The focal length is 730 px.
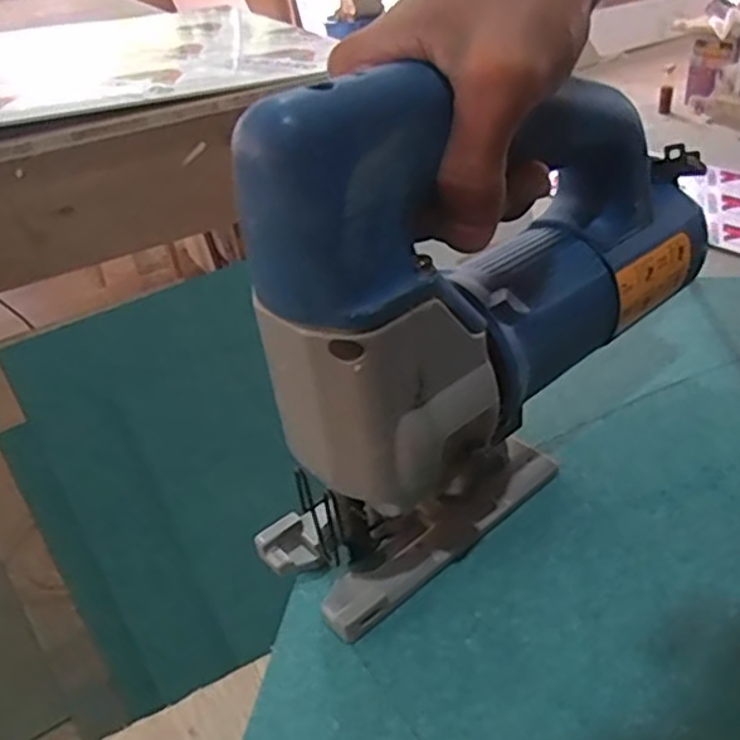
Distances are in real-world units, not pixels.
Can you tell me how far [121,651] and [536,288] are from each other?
3.182ft

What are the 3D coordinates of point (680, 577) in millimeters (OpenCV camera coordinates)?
(132, 88, 304)

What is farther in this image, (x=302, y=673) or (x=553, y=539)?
(x=553, y=539)

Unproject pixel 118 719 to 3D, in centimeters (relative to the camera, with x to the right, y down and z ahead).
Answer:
(-34.3, 47.9, 104.2)

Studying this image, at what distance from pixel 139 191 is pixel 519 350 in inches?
34.87

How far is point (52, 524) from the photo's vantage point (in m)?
1.058

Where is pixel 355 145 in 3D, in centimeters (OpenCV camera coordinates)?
(-0.4, -6.9, 22.4)

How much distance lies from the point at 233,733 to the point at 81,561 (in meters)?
0.878

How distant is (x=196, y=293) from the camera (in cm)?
110.8

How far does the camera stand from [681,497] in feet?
1.116

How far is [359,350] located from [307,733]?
0.466 feet

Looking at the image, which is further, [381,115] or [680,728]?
[680,728]

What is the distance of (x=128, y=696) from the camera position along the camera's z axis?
3.468ft

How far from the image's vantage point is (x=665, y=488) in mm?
346

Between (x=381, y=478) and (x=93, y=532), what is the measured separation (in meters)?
0.922

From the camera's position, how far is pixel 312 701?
0.280m

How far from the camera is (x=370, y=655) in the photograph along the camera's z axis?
0.295m

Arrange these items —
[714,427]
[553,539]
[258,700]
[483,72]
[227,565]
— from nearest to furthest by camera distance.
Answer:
[483,72] < [258,700] < [553,539] < [714,427] < [227,565]

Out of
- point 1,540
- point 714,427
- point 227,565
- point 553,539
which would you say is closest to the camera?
point 553,539

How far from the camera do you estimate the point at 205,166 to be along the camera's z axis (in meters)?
1.087

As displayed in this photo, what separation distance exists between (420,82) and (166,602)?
101.8 cm

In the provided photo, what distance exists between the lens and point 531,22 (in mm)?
231

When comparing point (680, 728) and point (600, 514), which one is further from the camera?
point (600, 514)
